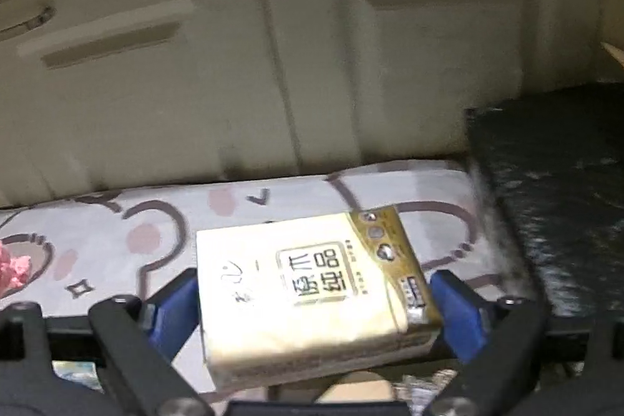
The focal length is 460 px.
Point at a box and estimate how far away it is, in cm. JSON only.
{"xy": [313, 297], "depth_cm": 11.7}
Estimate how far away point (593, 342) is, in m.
0.071
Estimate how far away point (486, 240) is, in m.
0.431
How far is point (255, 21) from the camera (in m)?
0.419
